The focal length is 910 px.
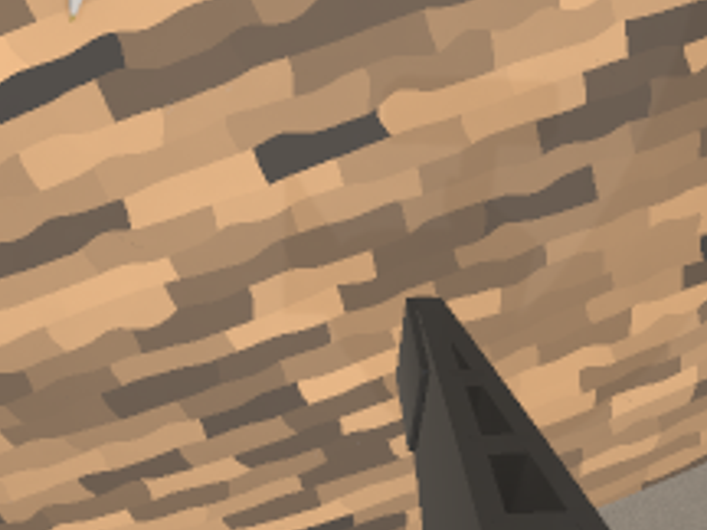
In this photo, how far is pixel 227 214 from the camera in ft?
1.47

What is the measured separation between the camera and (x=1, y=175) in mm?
403

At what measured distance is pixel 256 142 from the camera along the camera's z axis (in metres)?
0.43

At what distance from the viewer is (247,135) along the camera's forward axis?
0.42 meters
